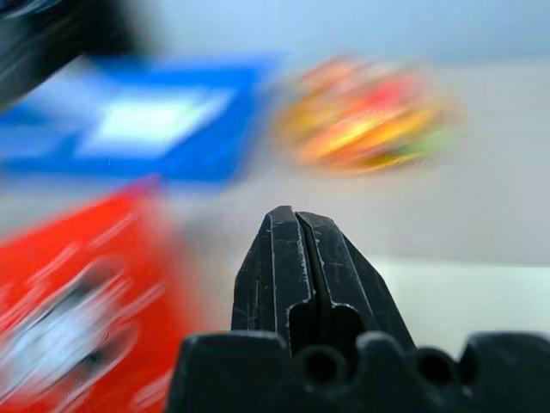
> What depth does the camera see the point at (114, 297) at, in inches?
approx. 7.1in
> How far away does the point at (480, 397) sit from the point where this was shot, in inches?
approx. 1.8in
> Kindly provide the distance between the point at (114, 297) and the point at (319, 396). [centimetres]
approx. 16.3cm
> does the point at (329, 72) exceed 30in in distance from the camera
no
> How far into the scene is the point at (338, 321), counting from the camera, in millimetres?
approx. 61mm
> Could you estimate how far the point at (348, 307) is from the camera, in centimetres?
approx. 6.0cm
